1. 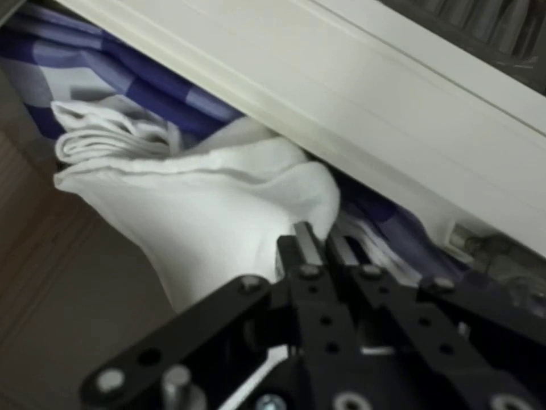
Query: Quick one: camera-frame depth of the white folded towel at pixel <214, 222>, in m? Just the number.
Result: 0.178
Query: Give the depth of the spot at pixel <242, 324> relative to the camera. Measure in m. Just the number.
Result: 0.110
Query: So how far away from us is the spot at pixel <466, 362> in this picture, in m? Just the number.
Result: 0.088
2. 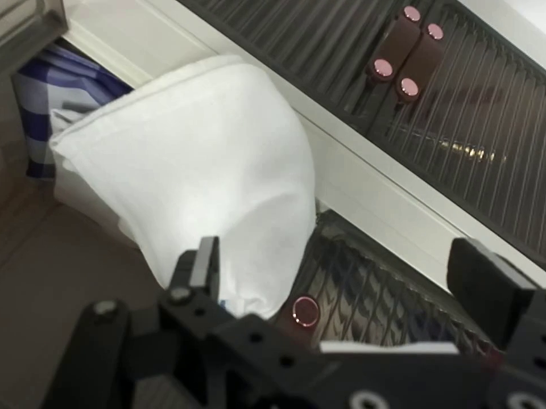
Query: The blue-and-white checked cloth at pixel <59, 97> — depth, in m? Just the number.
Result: 0.274
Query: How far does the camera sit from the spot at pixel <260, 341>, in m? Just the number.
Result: 0.090
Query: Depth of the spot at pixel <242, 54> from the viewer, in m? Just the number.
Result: 0.269
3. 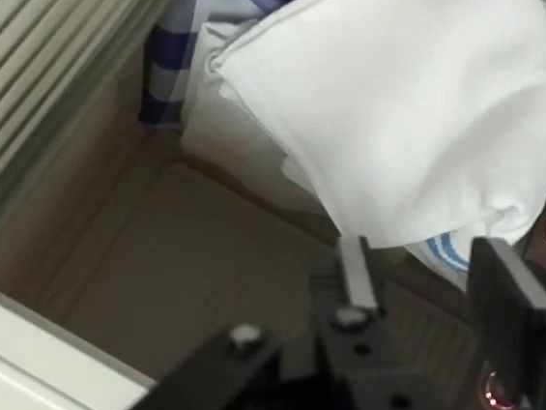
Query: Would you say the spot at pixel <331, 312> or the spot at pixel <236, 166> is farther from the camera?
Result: spot at pixel <236, 166>
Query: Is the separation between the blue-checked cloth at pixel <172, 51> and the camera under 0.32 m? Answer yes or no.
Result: no
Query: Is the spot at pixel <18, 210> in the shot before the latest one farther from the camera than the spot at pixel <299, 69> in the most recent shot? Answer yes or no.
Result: yes
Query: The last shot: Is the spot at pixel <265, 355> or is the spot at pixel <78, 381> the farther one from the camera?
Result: spot at pixel <78, 381>
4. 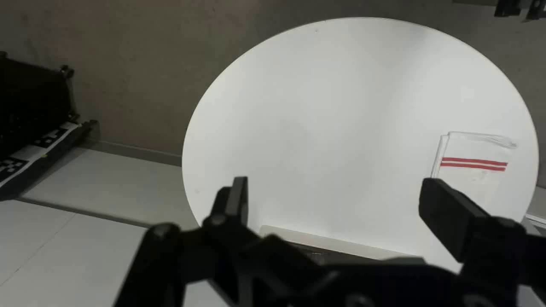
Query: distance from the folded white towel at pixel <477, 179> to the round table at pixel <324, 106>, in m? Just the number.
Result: 0.409
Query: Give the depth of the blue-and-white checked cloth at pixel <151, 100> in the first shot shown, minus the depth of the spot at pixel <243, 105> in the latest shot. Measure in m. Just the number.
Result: -0.613
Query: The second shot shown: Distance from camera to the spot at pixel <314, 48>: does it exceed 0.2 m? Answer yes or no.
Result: yes
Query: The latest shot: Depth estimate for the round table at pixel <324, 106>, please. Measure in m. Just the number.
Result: 0.761
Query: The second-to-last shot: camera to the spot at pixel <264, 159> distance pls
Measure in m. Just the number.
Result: 0.466
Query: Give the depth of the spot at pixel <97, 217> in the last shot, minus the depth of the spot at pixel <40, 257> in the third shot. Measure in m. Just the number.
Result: 1.290
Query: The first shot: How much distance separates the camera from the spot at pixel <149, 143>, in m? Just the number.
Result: 0.202
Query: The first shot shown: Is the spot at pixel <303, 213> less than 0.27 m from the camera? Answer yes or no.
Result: yes
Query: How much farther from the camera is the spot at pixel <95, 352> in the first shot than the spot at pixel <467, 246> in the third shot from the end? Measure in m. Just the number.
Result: 0.219
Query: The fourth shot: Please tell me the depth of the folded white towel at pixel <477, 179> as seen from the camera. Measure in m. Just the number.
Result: 0.756
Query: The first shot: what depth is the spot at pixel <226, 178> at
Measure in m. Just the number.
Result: 0.168
